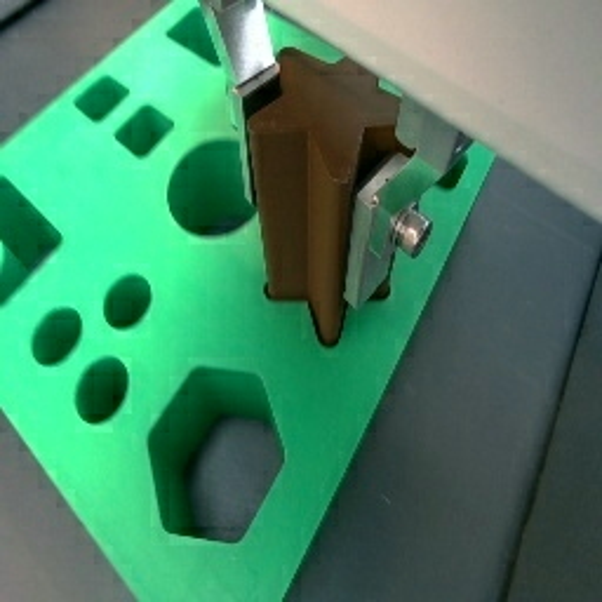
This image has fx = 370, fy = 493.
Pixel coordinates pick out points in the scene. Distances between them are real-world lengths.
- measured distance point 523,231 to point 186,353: 8.5 inches
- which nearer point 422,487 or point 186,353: point 186,353
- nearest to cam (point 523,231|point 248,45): point 248,45
